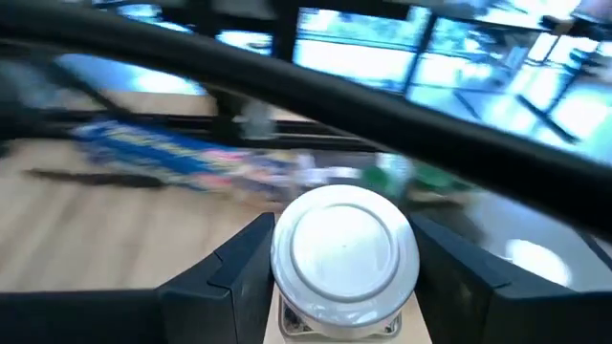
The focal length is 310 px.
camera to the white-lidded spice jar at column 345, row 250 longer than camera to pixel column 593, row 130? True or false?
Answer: False
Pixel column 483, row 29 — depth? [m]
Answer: 2.93 m
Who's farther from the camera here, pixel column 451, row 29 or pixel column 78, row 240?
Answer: Pixel column 451, row 29
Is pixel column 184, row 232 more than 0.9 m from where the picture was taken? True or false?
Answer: False
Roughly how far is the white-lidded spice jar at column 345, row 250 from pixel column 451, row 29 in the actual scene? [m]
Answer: 3.50 m
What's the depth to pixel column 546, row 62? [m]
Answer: 2.96 m
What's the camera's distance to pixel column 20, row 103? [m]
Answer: 0.51 m
